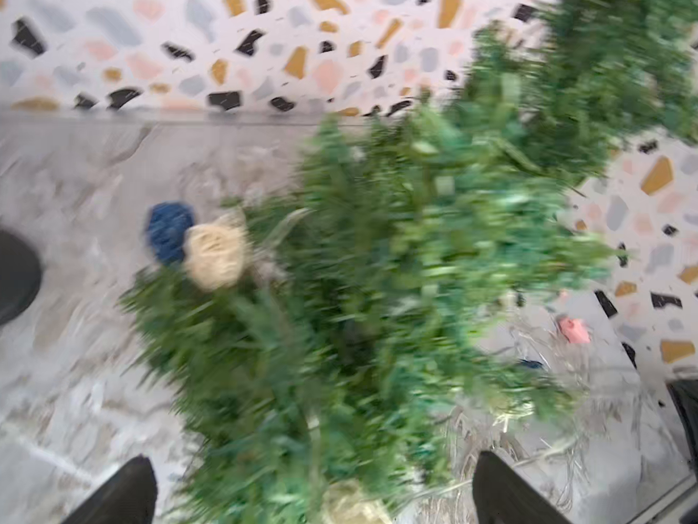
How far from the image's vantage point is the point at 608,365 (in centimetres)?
68.3

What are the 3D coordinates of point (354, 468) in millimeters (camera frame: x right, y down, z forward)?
(1, 83, 150)

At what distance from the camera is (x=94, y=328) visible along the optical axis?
367 mm

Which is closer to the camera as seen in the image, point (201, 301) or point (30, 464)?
point (201, 301)

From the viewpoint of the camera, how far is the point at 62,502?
302 millimetres

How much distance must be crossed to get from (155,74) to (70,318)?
0.329m

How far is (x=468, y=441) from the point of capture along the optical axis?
50.3 centimetres

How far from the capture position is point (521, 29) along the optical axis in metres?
0.676

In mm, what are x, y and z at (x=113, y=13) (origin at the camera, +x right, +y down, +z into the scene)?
(-278, -273, 397)

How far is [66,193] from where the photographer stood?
0.410 m

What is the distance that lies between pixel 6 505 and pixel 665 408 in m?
1.001

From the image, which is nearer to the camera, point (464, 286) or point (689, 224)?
point (464, 286)

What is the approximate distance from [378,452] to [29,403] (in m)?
0.377

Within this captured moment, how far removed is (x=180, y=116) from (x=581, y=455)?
2.584 feet

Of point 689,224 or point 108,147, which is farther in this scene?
point 689,224

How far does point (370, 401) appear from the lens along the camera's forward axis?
146mm

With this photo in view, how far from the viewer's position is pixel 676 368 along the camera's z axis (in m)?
0.698

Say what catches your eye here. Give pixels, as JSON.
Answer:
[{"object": "cream ball", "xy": [356, 517]}]
